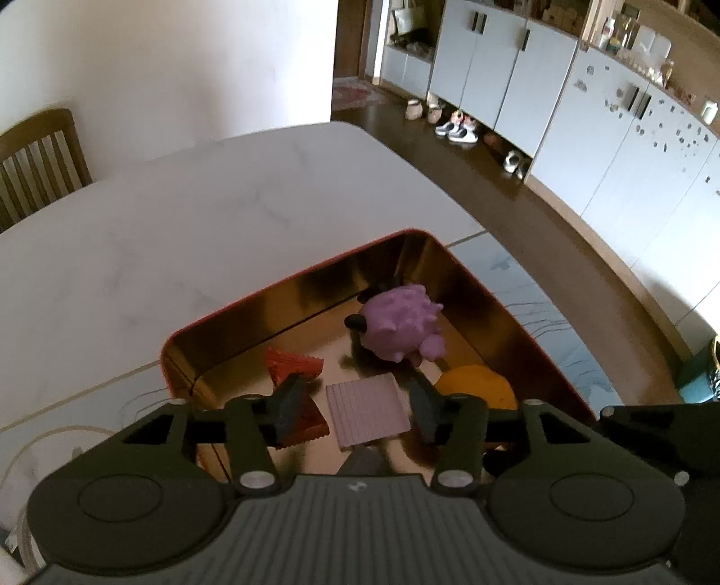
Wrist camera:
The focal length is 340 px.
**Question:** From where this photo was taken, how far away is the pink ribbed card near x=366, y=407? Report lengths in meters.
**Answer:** ~0.193 m

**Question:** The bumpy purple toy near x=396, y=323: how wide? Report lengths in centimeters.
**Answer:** ~4.6 cm

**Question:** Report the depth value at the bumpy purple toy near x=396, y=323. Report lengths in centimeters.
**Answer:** ~18.6 cm

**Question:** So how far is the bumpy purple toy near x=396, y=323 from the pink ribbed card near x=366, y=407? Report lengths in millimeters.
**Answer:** ~53 mm

